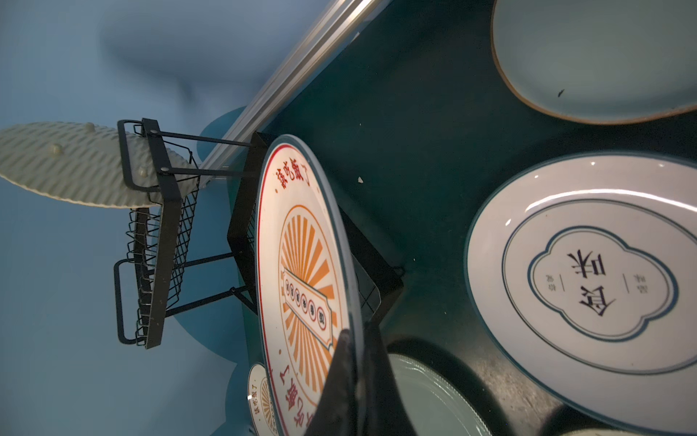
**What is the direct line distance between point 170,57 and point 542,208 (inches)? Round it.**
roughly 21 in

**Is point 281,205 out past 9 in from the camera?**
nope

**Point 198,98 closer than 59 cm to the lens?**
yep

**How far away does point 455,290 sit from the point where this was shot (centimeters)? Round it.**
roughly 29 cm

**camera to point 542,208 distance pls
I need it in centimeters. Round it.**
roughly 23 cm

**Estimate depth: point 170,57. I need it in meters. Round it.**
roughly 0.37 m

